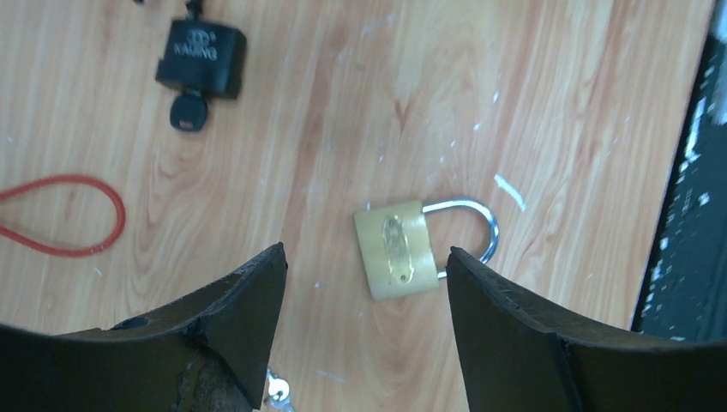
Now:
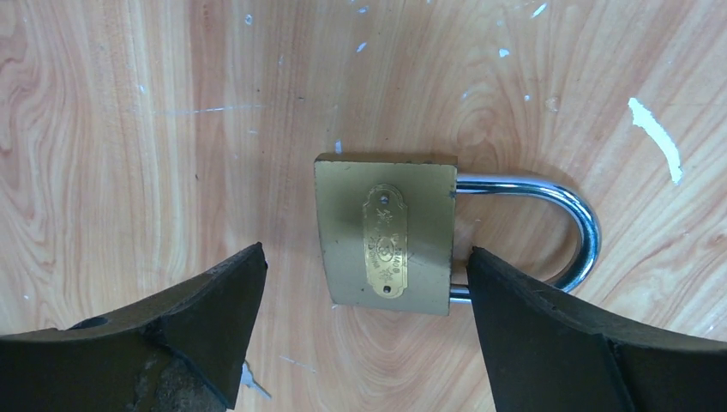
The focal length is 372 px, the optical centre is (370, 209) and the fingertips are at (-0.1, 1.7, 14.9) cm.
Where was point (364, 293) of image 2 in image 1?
[390, 285]
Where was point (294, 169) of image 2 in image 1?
[343, 219]
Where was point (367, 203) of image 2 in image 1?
[383, 229]
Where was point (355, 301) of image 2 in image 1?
[385, 294]
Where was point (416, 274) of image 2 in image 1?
[416, 262]
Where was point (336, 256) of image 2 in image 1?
[371, 260]
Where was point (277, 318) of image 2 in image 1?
[318, 333]
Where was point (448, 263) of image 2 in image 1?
[432, 254]
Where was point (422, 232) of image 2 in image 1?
[414, 238]
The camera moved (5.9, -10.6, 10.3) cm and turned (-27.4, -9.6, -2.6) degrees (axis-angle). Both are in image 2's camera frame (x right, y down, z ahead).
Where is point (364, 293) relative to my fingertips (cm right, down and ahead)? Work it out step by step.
In image 1: (390, 285)
Lens distortion: small
With the camera's turn undone = (390, 285) rotated by (27.4, 9.6, 2.6) degrees = (456, 105)
Disparity in y = 105 − 293 = -188 px
Pixels from centre = 105 − 209 = -104 px
Depth = (focal length × move down − pixels from centre × move ahead) / disparity = (372 × (-10.6) − (-104) × 10.3) / (-188) = (-3943.2 − (-1071.2)) / (-188) = -2872 / (-188) = 15.3 cm
Right of the camera = (x − centre x) × depth / focal length = (364 − 370) × 15.3 / 372 = -0.2 cm
Down from the camera = (y − centre y) × depth / focal length = (293 − 209) × 15.3 / 372 = 3.5 cm
From the fingertips = (right, down, depth) − fingertips = (-0.2, 3.5, 15.3) − (-0.1, 1.7, 14.9) = (-0.1, 1.8, 0.4) cm
Is that point where the fingertips would close? maybe
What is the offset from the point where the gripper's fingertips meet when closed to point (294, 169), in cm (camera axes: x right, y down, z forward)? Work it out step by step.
In image 1: (343, 219)
Lens distortion: small
With the camera's turn undone = (343, 219) rotated by (27.4, 9.6, 2.6) degrees = (411, 28)
Disparity in y = 28 − 169 = -141 px
Pixels from centre = 28 − 209 = -181 px
Depth = (focal length × move down − pixels from centre × move ahead) / disparity = (372 × (-10.6) − (-181) × 10.3) / (-141) = (-3943.2 − (-1864.3)) / (-141) = -2078.9 / (-141) = 14.7 cm
Right of the camera = (x − centre x) × depth / focal length = (294 − 370) × 14.7 / 372 = -3.0 cm
Down from the camera = (y − centre y) × depth / focal length = (169 − 209) × 14.7 / 372 = -1.6 cm
From the fingertips = (right, down, depth) − fingertips = (-3.0, -1.6, 14.7) − (-0.1, 1.7, 14.9) = (-2.9, -3.3, -0.2) cm
Is that point where the fingertips would close? no
